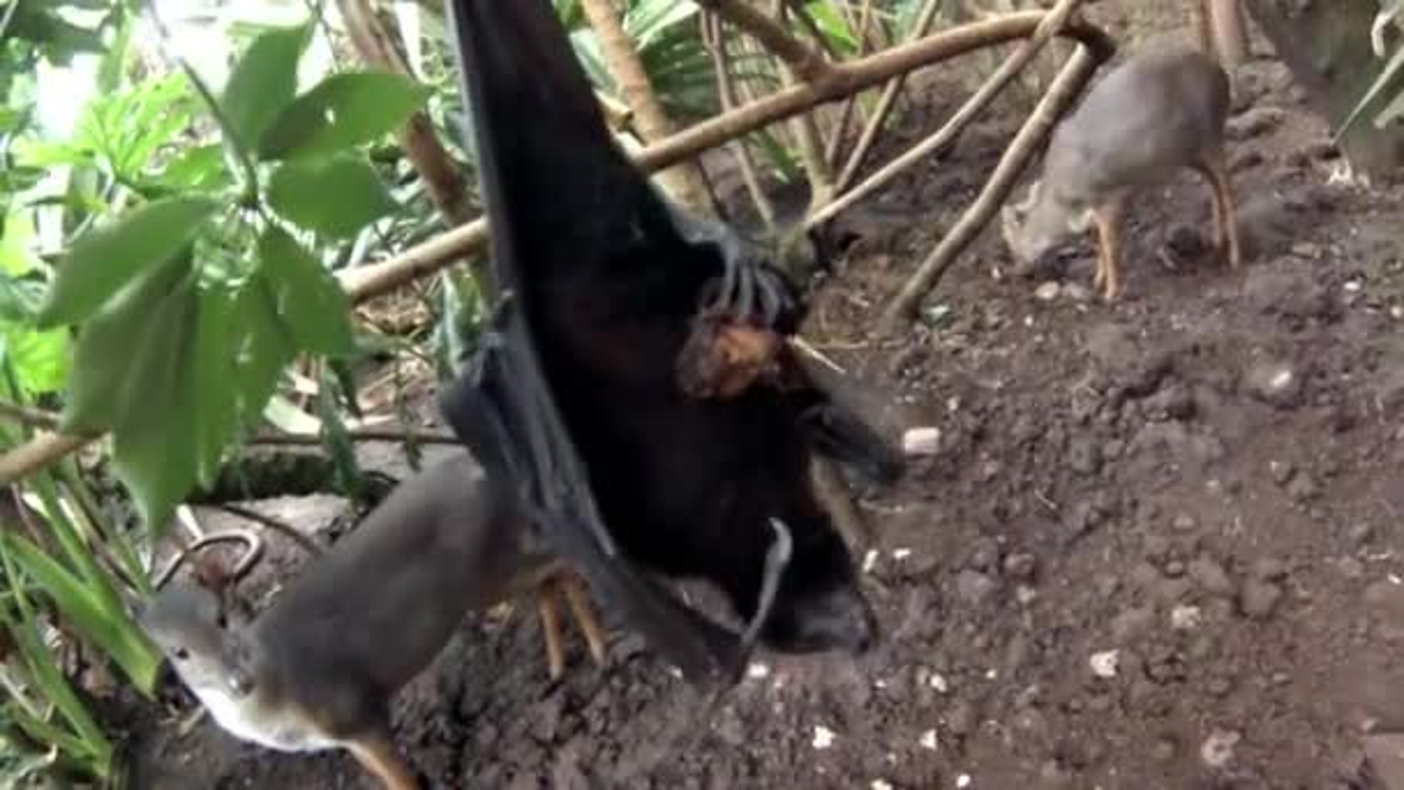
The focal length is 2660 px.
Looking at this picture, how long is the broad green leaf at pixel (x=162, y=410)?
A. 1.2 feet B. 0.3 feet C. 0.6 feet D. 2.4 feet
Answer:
C.
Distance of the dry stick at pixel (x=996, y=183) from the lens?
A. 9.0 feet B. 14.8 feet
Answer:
A.
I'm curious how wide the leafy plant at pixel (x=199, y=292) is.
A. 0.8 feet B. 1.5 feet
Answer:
A.
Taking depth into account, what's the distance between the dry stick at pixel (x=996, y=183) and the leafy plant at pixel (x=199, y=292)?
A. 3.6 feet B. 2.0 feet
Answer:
A.
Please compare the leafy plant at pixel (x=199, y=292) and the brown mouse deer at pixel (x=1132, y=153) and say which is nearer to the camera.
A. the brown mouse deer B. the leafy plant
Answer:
B.
